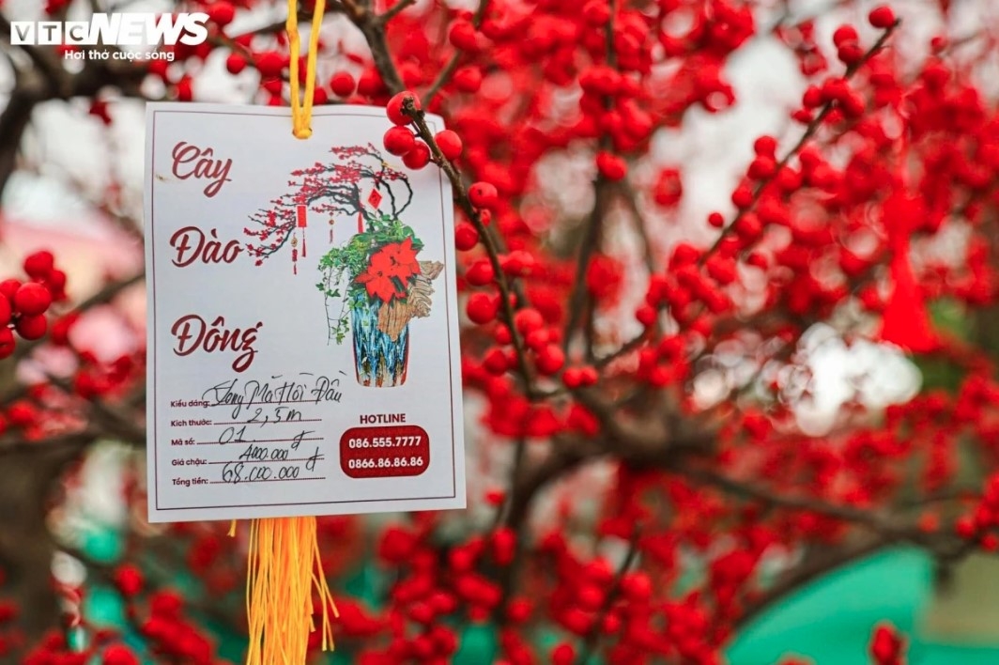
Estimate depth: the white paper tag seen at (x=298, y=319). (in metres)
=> 0.419 m
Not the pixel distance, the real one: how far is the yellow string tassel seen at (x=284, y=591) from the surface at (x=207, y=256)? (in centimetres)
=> 10.5 cm
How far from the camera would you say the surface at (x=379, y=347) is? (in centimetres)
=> 42.1 cm
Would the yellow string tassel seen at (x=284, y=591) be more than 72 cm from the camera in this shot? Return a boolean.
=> False
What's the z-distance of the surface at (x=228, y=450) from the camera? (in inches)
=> 16.2 in
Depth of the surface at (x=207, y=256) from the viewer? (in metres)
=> 0.419 m
